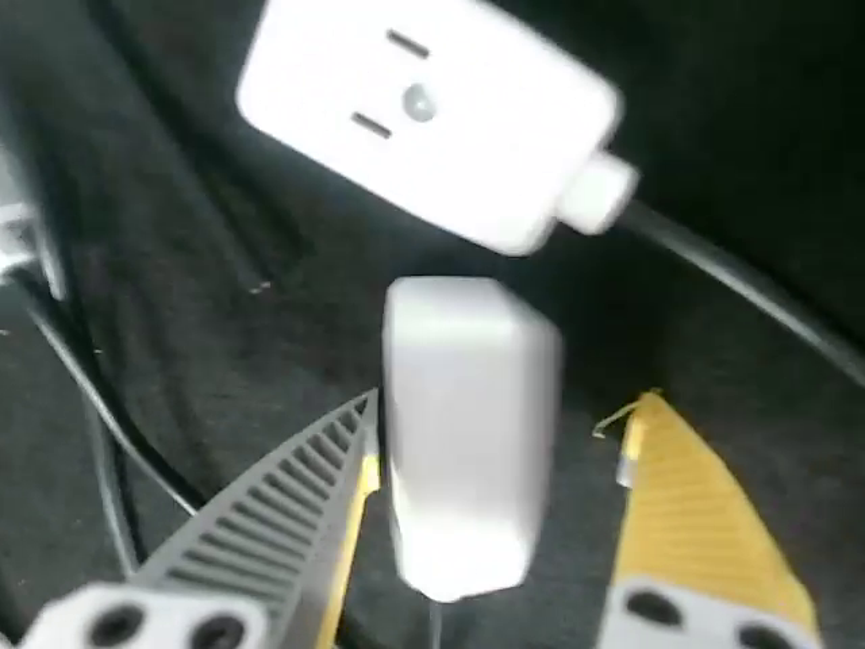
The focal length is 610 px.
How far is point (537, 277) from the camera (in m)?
0.131
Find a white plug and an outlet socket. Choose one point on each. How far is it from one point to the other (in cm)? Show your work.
White plug: at (466, 433), depth: about 11.7 cm
Outlet socket: at (426, 114), depth: about 10.1 cm
Gap in the image plane: about 5.6 cm
Depth gap = 11.7 - 10.1 = 1.6 cm
Total distance = sqrt(gap in the image plane^2 + depth gap^2) = sqrt(5.6^2 + 1.6^2) = 5.8 cm
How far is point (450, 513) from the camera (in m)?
0.123
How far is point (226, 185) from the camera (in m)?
0.143
